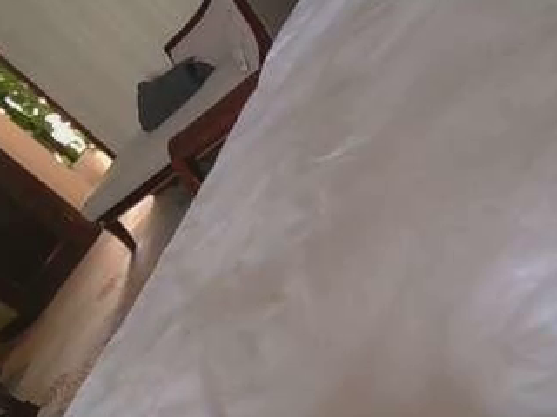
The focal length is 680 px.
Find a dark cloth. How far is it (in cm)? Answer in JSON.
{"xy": [159, 96], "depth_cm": 354.7}
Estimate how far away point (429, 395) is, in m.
0.374
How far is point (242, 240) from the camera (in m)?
0.704
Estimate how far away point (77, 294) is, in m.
4.192
